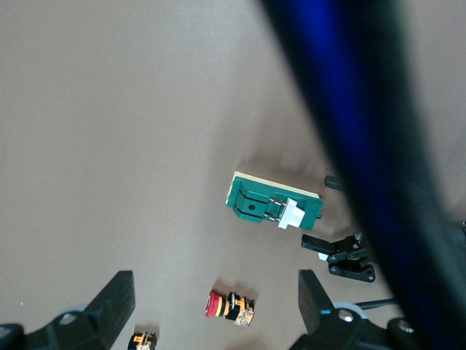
distance gripper fingertips→the switch at x=275, y=205?
0.202 m

